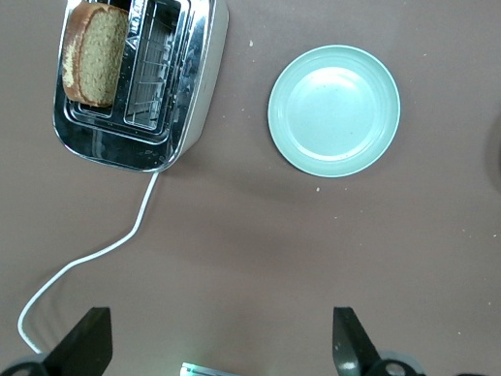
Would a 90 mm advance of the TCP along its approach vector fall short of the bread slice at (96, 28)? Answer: Yep
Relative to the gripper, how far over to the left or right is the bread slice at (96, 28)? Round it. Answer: Left by 14 cm
